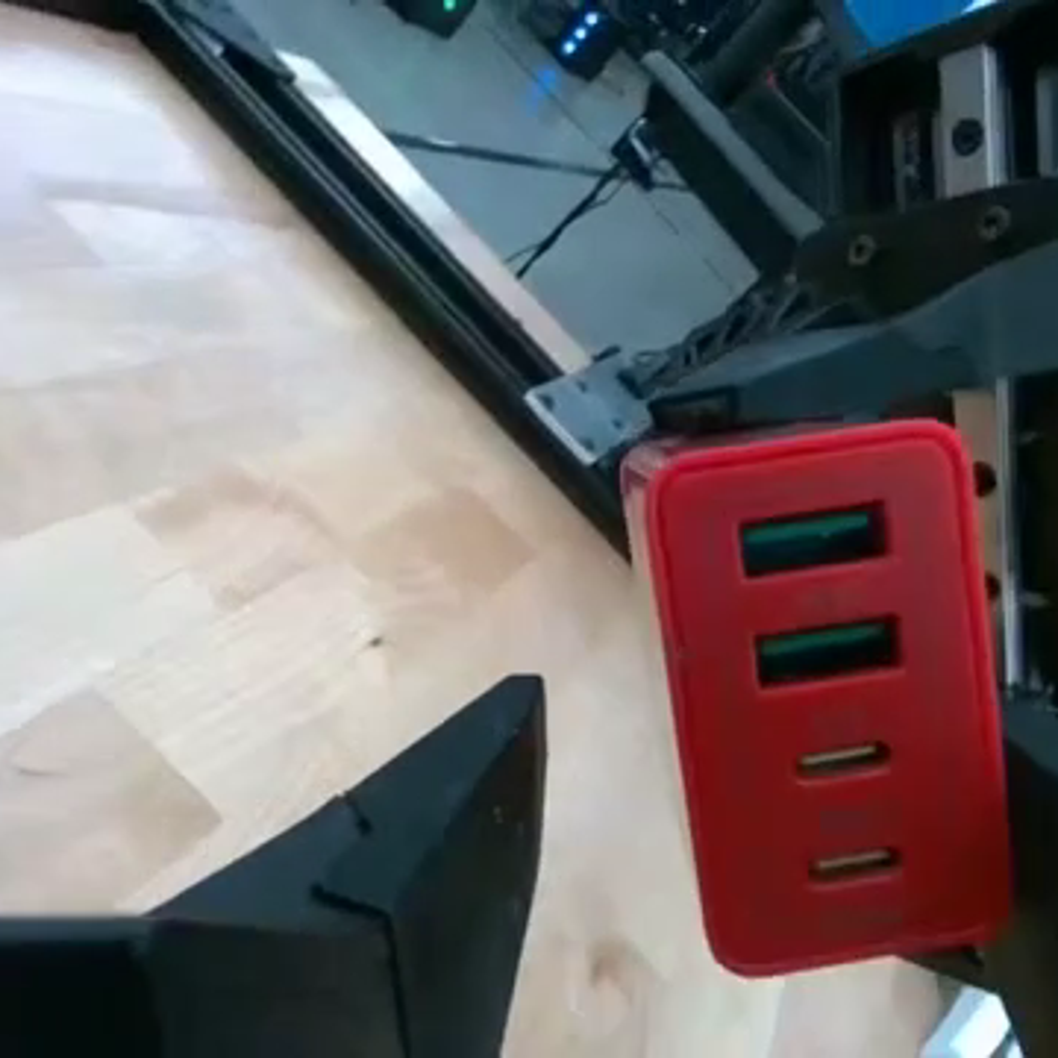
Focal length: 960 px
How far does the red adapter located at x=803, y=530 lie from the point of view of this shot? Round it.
The camera is separated from the red adapter located at x=803, y=530 by 0.08 meters.

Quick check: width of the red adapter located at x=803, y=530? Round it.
The estimated width of the red adapter located at x=803, y=530 is 0.03 meters.

